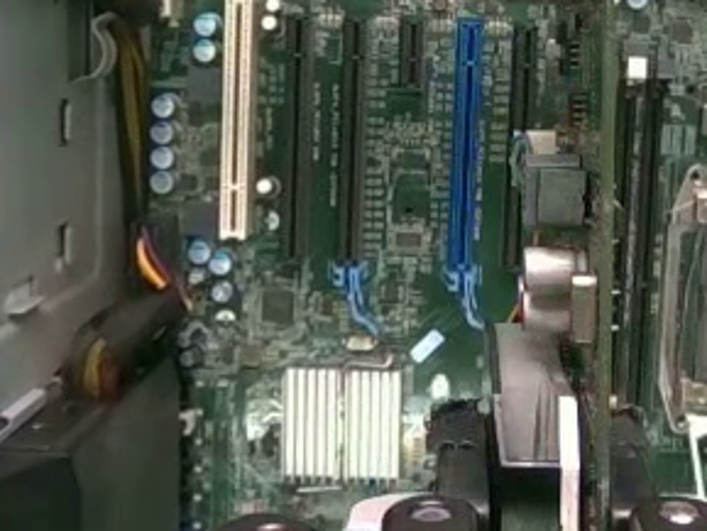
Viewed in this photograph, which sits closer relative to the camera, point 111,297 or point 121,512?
point 121,512

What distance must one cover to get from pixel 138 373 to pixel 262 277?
63 mm

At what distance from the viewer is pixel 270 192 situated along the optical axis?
0.356 m

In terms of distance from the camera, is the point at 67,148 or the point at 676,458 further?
the point at 676,458

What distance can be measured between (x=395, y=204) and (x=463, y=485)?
0.238m

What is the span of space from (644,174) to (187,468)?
20.4cm

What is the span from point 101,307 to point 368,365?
0.096 meters

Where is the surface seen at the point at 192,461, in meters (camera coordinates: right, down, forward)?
(-0.059, 0.073, 0.383)

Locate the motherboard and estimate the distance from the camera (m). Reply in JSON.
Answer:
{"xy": [409, 272], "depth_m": 0.362}

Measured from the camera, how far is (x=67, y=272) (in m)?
0.318

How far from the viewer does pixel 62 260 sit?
314 mm

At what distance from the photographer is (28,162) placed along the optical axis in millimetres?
283

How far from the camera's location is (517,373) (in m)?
0.142

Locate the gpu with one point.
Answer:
(610, 174)

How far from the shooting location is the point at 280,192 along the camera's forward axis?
1.173 feet

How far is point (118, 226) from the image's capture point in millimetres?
359

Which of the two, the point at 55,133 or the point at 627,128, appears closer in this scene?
the point at 55,133

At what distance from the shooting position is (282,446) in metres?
0.374

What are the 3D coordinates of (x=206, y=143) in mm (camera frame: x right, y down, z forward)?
(-53, -45, 358)
